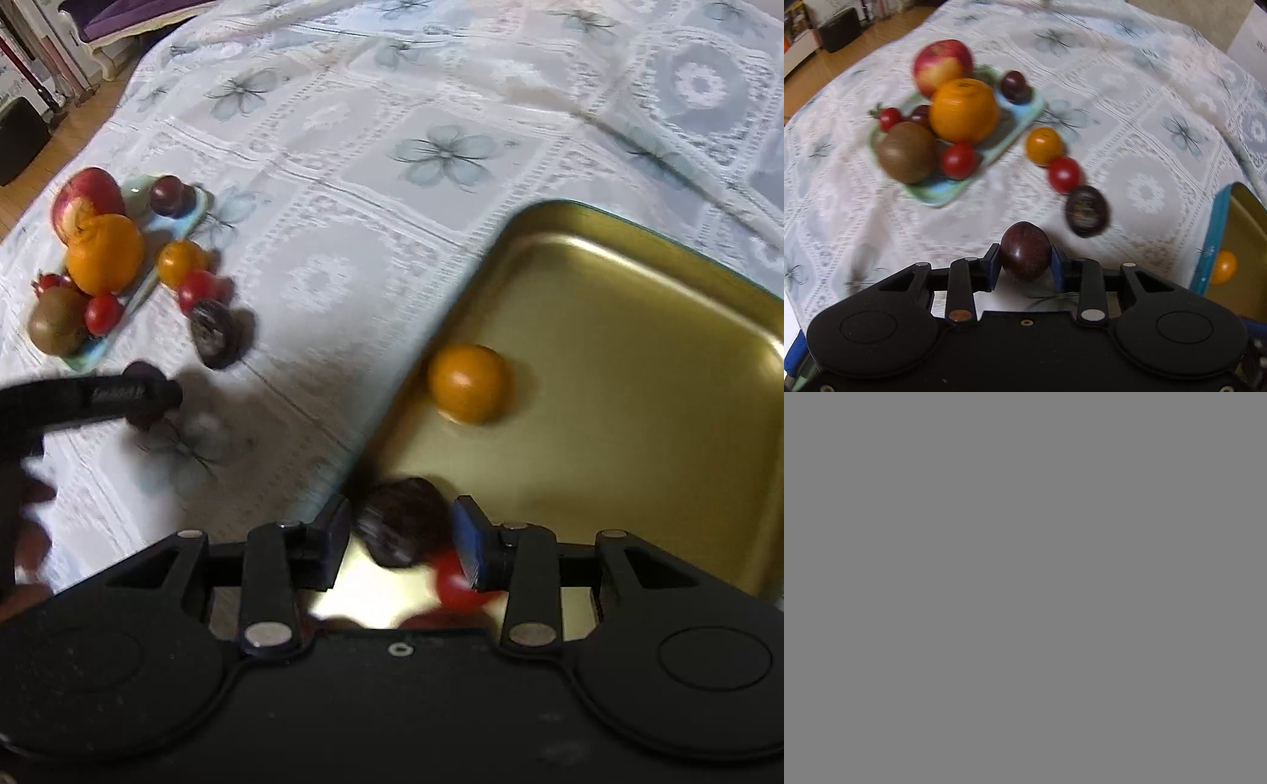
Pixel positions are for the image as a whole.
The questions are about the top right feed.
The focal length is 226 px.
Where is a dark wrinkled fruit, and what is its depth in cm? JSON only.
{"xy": [1087, 211], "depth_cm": 17.8}
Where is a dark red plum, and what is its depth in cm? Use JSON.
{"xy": [1026, 251], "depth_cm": 13.4}
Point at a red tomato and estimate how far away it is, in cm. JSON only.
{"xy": [1065, 174], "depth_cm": 18.9}
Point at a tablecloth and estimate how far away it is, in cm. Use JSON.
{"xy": [1131, 99], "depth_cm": 26.7}
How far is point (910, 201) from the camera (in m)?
0.194
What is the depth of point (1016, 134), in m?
0.232
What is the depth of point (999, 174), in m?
0.214
